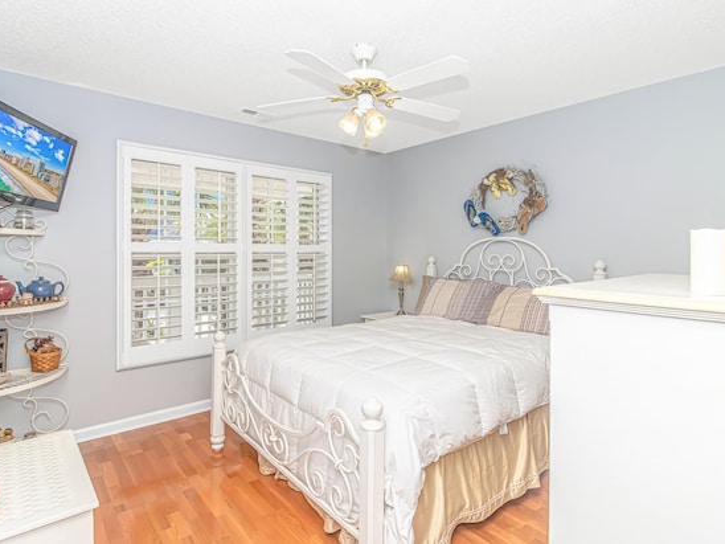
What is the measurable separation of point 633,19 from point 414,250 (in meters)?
2.97

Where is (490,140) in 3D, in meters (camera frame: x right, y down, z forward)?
(1.20, -1.24, 4.07)

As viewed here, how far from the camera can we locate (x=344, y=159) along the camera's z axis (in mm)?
4727

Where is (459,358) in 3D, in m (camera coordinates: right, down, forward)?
(0.54, 0.47, 2.38)

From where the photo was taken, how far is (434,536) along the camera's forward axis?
190 cm

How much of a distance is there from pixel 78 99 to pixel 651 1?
3.57m

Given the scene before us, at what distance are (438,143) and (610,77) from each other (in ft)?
6.00

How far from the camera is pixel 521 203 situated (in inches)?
151

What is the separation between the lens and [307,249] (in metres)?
4.38

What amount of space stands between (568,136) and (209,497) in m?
3.67

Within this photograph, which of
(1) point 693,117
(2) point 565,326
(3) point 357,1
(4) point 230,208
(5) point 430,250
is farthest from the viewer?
(5) point 430,250

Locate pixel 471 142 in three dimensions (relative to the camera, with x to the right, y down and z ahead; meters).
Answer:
(1.07, -1.28, 4.24)

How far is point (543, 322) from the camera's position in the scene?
3139 millimetres

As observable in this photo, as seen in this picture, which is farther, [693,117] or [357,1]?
[693,117]

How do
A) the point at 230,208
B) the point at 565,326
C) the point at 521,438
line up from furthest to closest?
the point at 230,208, the point at 521,438, the point at 565,326

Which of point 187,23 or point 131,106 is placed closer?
point 187,23

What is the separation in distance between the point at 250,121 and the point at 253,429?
2.64m

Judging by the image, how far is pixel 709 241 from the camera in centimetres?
100

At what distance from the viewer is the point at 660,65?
278cm

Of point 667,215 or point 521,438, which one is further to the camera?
point 667,215

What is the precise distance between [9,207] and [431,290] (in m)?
3.28

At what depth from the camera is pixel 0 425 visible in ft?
9.26

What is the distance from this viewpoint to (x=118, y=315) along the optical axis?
3.26m
